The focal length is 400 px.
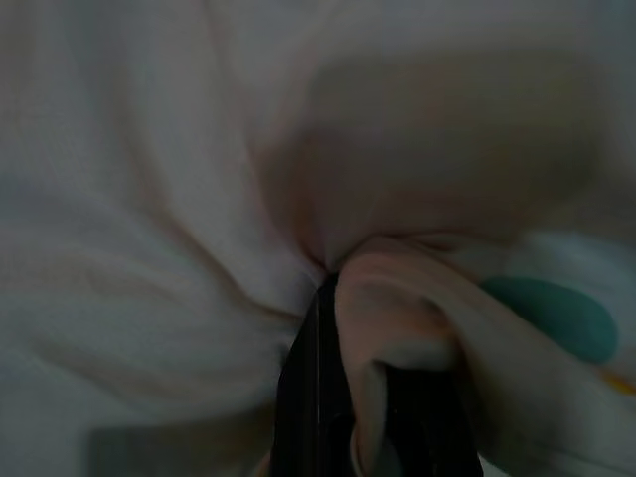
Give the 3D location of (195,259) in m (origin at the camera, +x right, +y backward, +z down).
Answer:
(-0.026, -0.085, 0.005)

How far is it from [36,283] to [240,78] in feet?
0.201

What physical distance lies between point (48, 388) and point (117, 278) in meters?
0.027

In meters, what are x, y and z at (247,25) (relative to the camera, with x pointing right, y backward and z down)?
(-0.013, -0.070, -0.037)

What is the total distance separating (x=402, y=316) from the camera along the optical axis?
0.208 feet

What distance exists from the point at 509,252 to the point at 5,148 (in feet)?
0.321

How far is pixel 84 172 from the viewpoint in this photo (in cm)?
8.1

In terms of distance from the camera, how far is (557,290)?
76 mm

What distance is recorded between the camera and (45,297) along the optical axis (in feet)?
0.280

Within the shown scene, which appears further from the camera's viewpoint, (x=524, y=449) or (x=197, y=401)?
(x=197, y=401)

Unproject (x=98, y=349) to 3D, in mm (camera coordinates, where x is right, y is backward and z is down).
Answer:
(-48, -87, 25)

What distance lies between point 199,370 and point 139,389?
1.4cm

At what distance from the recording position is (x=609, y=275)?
75 millimetres

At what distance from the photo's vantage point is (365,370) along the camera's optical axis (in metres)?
0.065

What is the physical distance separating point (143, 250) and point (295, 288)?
0.033 m

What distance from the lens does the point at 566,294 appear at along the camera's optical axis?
0.247 feet

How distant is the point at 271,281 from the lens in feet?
0.284

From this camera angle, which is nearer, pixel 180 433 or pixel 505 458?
pixel 505 458

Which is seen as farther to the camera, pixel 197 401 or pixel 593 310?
pixel 197 401

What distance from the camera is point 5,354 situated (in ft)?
0.265

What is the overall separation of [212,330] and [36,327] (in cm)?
3.5
